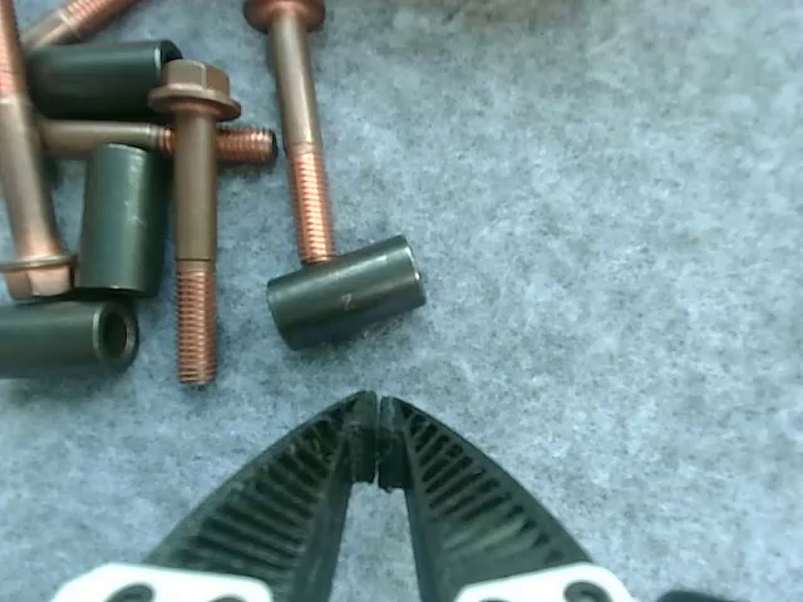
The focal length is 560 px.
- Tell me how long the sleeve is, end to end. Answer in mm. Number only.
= 35
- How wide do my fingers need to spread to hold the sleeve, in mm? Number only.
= 17
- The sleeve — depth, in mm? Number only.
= 129
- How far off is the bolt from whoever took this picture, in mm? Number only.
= 142
